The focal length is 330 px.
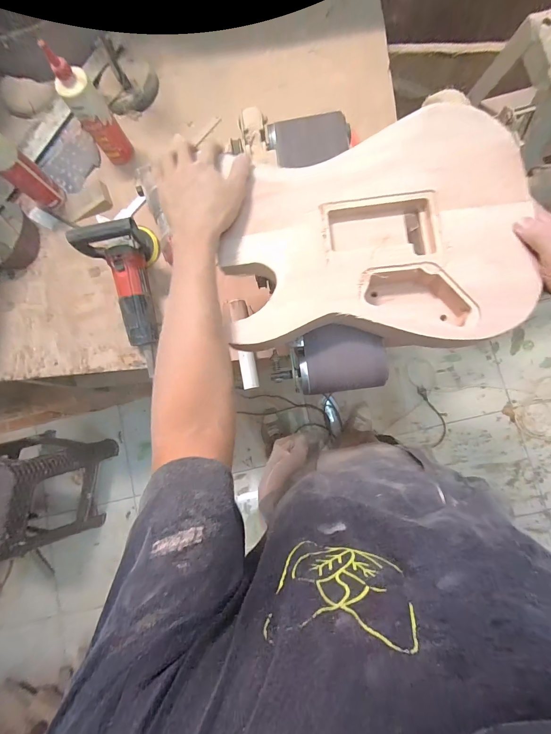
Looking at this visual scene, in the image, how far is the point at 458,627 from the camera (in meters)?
0.186

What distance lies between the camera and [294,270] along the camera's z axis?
399mm

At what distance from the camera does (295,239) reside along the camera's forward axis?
407mm

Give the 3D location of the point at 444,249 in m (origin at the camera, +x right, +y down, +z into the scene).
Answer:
(0.202, -0.140, 0.392)

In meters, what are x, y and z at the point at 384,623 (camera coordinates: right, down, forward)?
(0.061, 0.144, 0.184)

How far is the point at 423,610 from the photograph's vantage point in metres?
0.198

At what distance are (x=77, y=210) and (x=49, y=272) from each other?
16.1 centimetres

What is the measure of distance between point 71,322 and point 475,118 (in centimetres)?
81.6

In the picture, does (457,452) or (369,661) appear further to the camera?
(457,452)

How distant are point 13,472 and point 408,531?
1167mm

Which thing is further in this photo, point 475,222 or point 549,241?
point 475,222

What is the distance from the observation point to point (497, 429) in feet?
4.338

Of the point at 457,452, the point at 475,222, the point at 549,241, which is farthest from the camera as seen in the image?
the point at 457,452

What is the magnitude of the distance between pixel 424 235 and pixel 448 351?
43.32 inches

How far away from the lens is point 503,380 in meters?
1.339

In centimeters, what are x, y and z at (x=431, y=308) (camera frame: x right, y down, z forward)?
(19.7, -7.3, 41.3)

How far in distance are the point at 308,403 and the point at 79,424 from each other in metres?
1.044

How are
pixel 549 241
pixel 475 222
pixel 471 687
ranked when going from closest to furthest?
pixel 471 687, pixel 549 241, pixel 475 222

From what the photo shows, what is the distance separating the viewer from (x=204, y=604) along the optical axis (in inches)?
7.91

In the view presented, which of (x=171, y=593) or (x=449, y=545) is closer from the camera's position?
(x=171, y=593)

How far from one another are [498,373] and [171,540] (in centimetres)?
149.0

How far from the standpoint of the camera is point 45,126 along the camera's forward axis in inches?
31.59

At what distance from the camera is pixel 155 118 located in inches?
31.61
